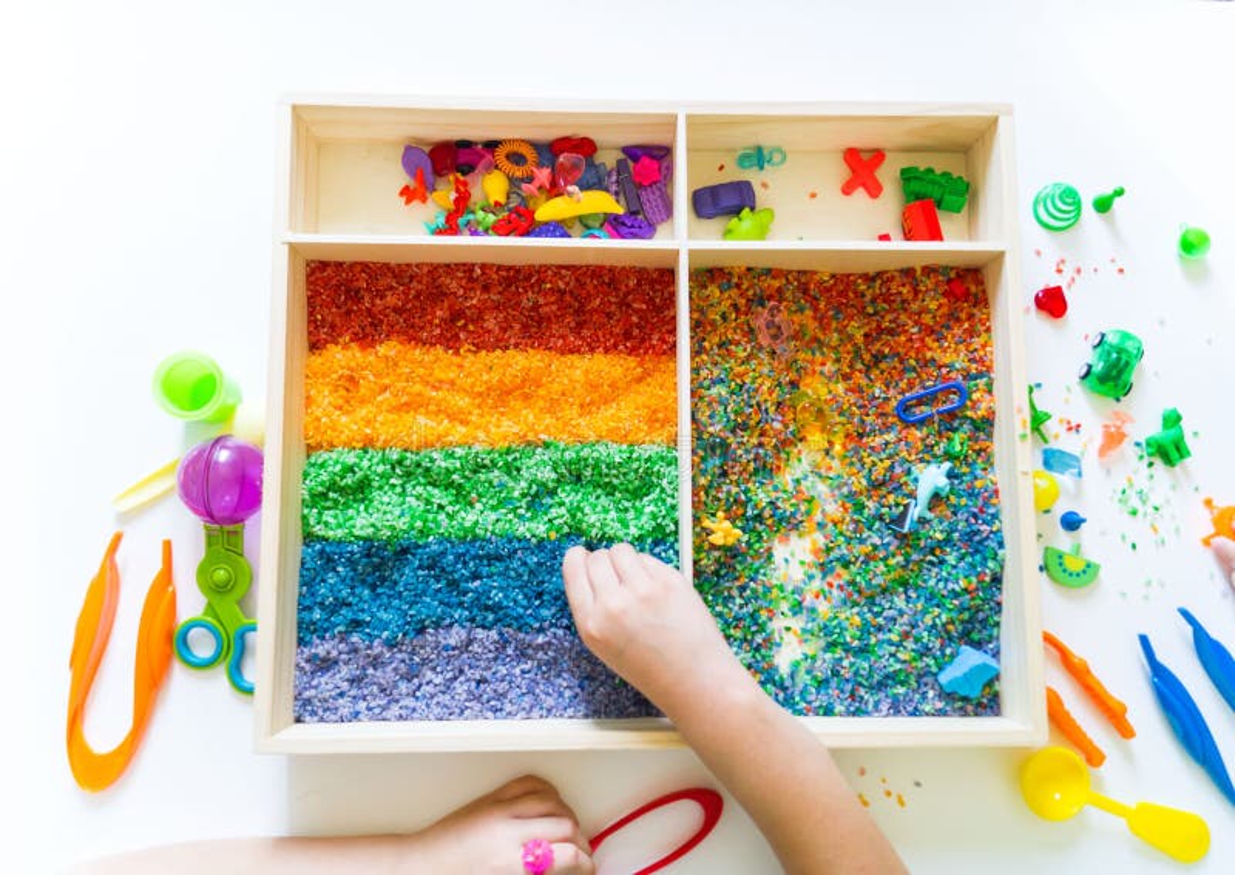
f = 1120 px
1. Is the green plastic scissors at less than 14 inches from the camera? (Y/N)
N
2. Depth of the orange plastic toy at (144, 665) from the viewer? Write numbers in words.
Twenty-five inches
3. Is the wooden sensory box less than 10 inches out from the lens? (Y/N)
N
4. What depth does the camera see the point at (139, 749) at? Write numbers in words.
Twenty-five inches
